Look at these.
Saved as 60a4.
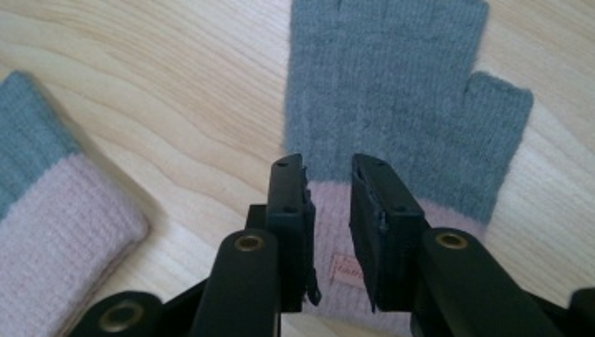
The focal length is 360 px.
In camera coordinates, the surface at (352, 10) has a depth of one hundred sixty-five millimetres.
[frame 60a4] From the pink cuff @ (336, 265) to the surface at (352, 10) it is one hundred fifteen millimetres.
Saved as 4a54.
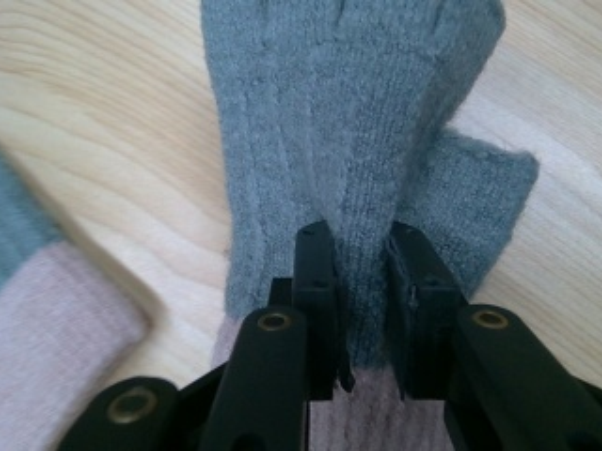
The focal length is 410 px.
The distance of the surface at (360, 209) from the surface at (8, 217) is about one hundred fifty-seven millimetres.
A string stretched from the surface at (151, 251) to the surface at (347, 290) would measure one hundred nine millimetres.
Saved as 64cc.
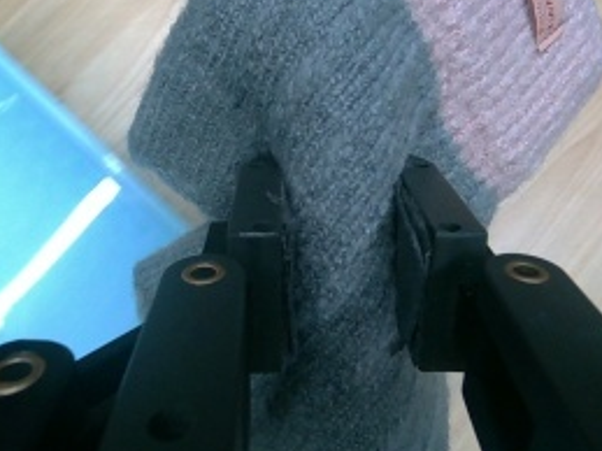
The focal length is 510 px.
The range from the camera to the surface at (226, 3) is ninety-six millimetres.
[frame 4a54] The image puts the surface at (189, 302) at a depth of one hundred seventy-one millimetres.
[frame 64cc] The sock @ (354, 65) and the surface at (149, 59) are two hundred sixteen millimetres apart.
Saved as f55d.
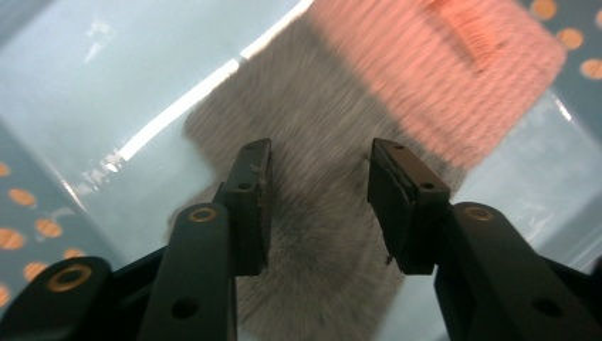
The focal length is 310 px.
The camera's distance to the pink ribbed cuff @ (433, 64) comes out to one hundred twenty-eight millimetres.
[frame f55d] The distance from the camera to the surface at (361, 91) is one hundred twenty-two millimetres.
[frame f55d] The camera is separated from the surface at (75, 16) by one hundred thirty-five millimetres.
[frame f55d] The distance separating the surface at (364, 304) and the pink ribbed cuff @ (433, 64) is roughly one hundred five millimetres.
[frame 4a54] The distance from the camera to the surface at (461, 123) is one hundred fifty-six millimetres.
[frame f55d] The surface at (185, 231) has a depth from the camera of sixty-six millimetres.
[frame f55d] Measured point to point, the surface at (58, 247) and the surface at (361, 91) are one hundred thirty millimetres apart.
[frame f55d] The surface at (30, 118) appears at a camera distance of one hundred thirty-five millimetres.
